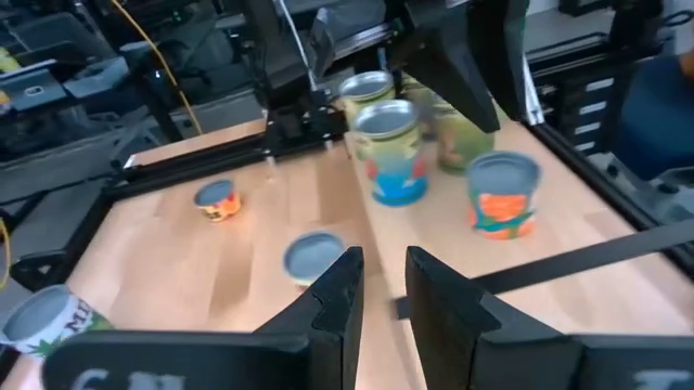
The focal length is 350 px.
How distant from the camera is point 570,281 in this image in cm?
28.7

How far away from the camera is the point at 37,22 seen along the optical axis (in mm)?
2373

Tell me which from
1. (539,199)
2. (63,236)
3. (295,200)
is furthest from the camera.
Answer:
(63,236)

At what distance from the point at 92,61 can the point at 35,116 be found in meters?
0.38

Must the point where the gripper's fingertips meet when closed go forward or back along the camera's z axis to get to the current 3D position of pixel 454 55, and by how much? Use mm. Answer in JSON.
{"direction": "forward", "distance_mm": 93}

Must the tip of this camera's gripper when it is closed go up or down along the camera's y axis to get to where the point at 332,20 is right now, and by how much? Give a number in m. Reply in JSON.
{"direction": "up", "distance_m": 0.113}

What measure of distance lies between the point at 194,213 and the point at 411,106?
0.38 meters

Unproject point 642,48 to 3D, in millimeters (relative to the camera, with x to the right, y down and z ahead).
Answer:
(491, -253, 584)

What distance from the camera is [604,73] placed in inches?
23.32

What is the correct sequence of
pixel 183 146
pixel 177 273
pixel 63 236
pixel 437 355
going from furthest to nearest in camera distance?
pixel 63 236 → pixel 183 146 → pixel 177 273 → pixel 437 355

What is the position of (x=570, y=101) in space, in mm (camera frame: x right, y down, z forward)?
(390, -172, 615)

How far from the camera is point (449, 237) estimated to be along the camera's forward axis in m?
0.35

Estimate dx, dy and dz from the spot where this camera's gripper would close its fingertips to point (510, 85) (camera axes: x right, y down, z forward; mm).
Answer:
(93, -92, 115)

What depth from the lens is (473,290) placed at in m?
0.07

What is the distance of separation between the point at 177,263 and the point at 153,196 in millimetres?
208

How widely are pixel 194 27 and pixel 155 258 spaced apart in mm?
3406

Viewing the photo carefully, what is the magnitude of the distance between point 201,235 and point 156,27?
3.43 meters

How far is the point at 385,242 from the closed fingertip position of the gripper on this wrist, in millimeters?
260

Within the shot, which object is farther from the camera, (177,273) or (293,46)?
(293,46)

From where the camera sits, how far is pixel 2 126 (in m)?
1.64

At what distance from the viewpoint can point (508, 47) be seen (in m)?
0.21

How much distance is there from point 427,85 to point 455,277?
0.18 m

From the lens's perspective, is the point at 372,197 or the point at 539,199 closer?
the point at 539,199

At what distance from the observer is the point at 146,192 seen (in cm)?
63.9

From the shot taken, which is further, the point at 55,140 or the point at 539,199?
the point at 55,140

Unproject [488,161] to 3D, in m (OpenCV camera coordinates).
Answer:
(0.131, -0.035, 0.332)

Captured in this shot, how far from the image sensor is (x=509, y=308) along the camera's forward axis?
6.7 centimetres
